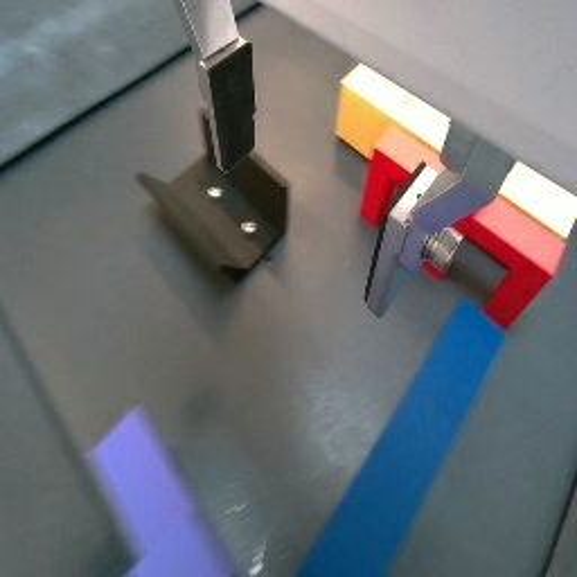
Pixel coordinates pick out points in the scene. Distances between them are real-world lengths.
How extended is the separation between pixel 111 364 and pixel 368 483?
0.212m

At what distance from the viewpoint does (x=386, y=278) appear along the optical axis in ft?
0.401

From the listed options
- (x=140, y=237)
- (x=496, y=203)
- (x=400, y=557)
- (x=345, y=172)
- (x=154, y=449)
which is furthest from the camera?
(x=345, y=172)

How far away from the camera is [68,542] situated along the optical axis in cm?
21.6

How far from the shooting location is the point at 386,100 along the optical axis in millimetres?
352

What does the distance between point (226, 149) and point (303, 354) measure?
16.1cm

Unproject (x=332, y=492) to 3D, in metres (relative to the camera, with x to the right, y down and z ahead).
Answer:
(0.036, 0.110, 0.251)

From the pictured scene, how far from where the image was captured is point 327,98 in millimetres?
441

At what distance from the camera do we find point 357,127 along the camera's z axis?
1.244 feet

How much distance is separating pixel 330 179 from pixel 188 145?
164 mm

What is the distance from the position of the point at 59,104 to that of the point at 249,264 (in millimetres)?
280

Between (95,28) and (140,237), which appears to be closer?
(140,237)

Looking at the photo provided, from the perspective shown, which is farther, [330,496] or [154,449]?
[330,496]

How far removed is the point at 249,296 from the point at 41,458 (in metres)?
0.177

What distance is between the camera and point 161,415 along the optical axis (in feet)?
0.892

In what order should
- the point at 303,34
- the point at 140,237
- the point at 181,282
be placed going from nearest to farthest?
the point at 181,282 → the point at 140,237 → the point at 303,34

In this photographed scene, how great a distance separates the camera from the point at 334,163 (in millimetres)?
391

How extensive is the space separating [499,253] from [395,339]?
9.4 centimetres

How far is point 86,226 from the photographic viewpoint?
13.75 inches

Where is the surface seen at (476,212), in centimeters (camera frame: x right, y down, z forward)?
(15.2, -4.4, 27.3)

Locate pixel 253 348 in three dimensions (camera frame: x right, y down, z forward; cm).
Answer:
(-2.4, 3.8, 29.7)

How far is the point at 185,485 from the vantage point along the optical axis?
251mm

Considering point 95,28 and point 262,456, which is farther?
point 95,28
